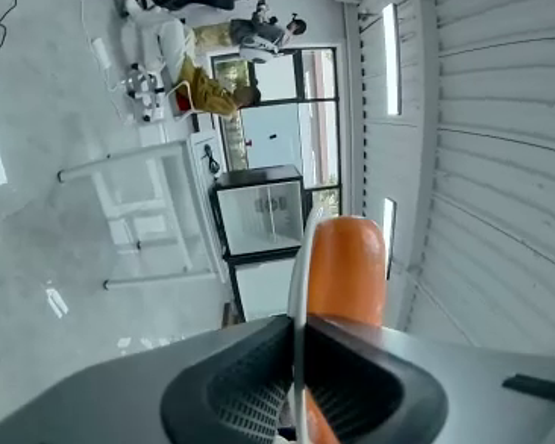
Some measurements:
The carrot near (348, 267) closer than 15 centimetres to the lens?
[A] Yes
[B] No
[A] Yes
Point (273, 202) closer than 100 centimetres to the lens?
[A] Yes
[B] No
[B] No
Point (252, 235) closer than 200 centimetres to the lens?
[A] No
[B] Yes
[B] Yes
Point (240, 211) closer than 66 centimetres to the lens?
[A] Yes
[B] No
[B] No
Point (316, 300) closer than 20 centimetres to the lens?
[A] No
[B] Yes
[B] Yes
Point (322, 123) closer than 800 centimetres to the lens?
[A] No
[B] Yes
[B] Yes
